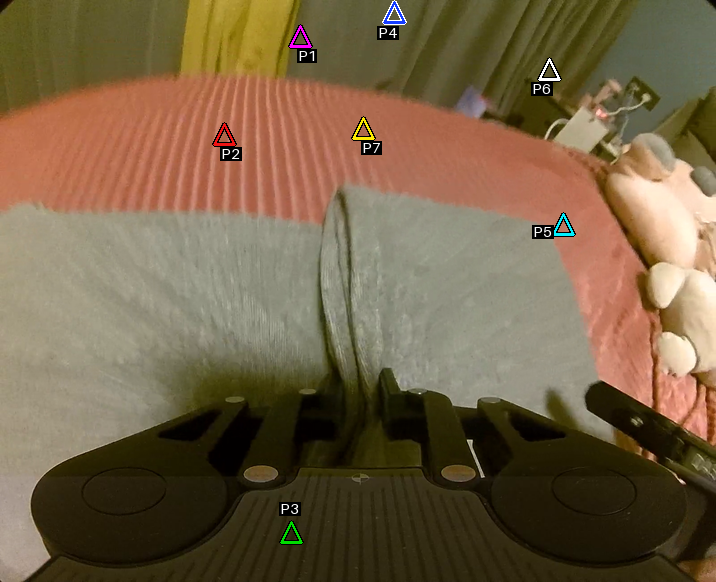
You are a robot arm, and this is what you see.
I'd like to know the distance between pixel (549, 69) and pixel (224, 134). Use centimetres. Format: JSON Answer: {"result_cm": 178}
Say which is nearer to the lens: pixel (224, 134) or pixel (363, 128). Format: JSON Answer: {"result": "pixel (224, 134)"}
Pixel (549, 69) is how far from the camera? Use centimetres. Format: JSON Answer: {"result_cm": 121}
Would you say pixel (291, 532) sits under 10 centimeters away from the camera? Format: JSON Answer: {"result": true}
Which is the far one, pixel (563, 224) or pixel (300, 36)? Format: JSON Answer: {"result": "pixel (300, 36)"}
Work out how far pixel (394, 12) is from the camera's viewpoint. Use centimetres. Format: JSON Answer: {"result_cm": 89}
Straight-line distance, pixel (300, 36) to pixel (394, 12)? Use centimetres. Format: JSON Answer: {"result_cm": 36}
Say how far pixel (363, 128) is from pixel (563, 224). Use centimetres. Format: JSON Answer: {"result_cm": 28}
